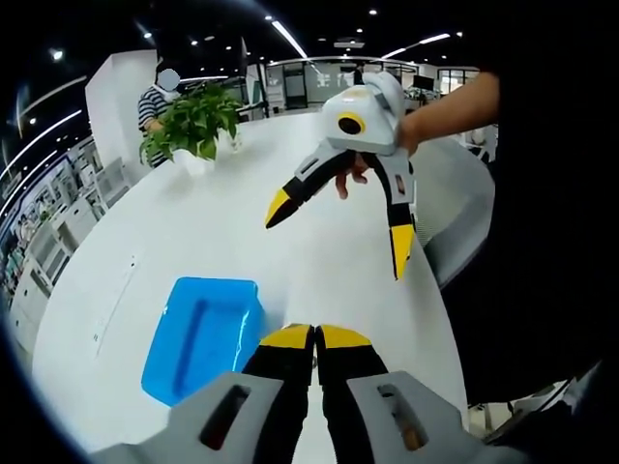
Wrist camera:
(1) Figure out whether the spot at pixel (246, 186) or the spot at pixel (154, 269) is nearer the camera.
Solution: The spot at pixel (154, 269).
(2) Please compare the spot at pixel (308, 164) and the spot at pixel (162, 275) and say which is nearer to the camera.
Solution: The spot at pixel (308, 164).
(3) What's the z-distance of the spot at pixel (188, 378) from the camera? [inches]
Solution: 6.6 inches.
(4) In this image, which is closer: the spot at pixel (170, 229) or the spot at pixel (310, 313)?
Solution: The spot at pixel (310, 313).
